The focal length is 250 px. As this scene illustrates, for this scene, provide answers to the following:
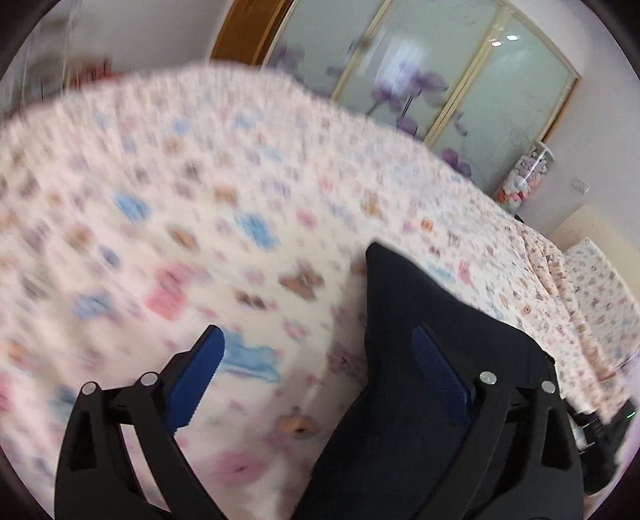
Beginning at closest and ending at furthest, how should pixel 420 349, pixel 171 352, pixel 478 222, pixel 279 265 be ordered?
pixel 420 349, pixel 171 352, pixel 279 265, pixel 478 222

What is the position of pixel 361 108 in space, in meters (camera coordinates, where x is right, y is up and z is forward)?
(0.332, 1.228, 1.687)

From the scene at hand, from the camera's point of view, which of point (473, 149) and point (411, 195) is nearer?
point (411, 195)

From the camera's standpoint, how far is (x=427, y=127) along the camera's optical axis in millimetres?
1631

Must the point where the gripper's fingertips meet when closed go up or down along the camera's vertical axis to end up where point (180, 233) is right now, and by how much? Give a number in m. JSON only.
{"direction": "up", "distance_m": 0.058}

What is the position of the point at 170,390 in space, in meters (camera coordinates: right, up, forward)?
(-0.049, -0.042, 0.061)

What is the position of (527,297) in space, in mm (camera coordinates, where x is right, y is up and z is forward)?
(514, -91, 438)

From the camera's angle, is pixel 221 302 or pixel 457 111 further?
pixel 457 111

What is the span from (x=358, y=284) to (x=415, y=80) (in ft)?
6.511

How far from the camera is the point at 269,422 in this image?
123 mm

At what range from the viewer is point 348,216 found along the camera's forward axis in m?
0.305

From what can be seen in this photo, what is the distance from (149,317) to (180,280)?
37mm

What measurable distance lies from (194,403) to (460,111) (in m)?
2.198

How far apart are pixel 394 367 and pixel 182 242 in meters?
0.188

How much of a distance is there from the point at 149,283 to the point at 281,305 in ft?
0.330

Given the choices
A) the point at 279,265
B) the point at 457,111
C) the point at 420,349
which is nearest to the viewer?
the point at 420,349

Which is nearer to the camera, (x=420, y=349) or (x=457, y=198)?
(x=420, y=349)

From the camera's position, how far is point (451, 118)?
151.6 centimetres

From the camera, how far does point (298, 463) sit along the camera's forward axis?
0.367 feet

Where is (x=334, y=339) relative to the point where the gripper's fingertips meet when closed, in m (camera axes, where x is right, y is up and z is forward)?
(0.011, -0.025, 0.049)

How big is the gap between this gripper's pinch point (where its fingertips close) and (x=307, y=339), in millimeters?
46

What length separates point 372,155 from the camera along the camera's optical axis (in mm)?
624

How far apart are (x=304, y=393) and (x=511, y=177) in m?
2.147

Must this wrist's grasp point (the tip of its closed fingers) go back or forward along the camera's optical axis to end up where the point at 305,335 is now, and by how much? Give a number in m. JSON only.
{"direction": "forward", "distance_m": 0.041}

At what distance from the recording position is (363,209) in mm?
334

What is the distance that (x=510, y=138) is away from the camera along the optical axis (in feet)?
4.627

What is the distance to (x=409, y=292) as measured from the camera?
194 mm
